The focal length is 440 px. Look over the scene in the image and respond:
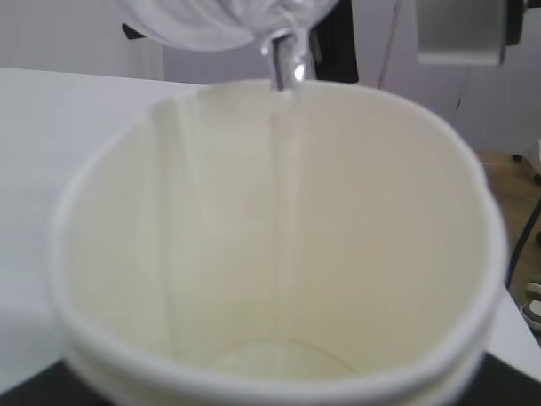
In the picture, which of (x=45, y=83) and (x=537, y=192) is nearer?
(x=45, y=83)

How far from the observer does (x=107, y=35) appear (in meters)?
1.014

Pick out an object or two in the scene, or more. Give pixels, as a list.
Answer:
- thin stream (286, 70)
- cup (277, 260)

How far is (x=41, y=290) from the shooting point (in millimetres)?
206

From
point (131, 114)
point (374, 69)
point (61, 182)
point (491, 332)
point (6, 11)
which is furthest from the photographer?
point (374, 69)

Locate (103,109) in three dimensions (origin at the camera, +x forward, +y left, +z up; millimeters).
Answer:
(383, 147, 82)

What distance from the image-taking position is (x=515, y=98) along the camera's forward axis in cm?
169.6

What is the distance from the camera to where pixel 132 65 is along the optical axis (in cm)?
117.0

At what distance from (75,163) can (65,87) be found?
15.4cm

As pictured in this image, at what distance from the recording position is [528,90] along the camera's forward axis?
5.502ft

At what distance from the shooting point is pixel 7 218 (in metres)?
0.248

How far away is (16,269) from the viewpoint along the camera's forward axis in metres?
0.216

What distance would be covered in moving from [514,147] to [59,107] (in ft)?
6.147

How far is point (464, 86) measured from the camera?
1.681m

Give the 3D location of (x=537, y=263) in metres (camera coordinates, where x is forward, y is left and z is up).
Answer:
(1.331, -0.799, -0.181)

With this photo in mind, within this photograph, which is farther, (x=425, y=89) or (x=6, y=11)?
(x=425, y=89)

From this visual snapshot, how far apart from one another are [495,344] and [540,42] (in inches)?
68.72

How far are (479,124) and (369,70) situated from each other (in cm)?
51.6
